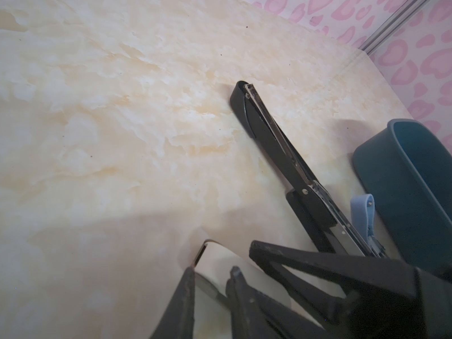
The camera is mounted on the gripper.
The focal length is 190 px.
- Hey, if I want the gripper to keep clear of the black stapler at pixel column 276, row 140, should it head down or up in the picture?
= down
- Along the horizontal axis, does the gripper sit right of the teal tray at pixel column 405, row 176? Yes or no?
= No
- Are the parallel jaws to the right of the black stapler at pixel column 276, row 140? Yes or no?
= No
